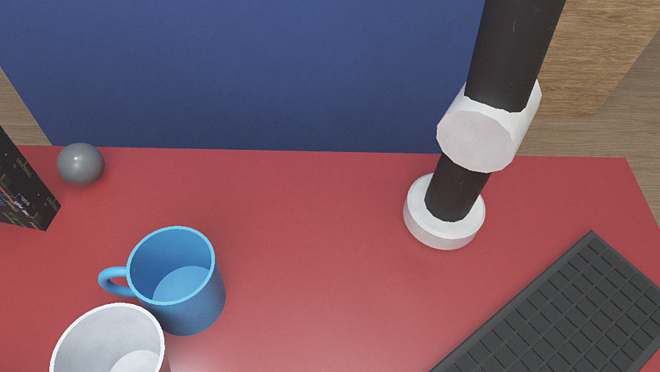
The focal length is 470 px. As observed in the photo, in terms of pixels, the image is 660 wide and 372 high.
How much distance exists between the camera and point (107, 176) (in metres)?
0.594

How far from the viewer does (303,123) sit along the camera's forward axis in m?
1.096

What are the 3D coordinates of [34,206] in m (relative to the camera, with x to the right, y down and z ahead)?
(-0.323, 0.022, 0.517)

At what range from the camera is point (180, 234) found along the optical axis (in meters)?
0.469

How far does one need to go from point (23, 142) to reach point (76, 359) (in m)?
1.307

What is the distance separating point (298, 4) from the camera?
84.0cm

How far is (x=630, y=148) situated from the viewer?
160.0 centimetres

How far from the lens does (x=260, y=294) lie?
1.702 feet

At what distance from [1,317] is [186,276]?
0.187 m

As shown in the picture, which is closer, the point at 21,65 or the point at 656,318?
the point at 656,318

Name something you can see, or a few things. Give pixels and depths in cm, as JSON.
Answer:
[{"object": "mug", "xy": [171, 278], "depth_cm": 51.9}, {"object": "ball", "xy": [80, 164], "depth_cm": 54.7}]

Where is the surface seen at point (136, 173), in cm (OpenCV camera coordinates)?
(-24.5, -1.6, 60.0)

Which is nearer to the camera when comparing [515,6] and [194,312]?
[515,6]

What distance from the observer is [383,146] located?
1.172m

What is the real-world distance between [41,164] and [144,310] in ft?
1.009

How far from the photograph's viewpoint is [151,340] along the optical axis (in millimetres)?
452

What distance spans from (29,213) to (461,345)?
0.480m

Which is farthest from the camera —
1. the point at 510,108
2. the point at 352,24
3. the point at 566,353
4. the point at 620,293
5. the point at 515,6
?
the point at 352,24
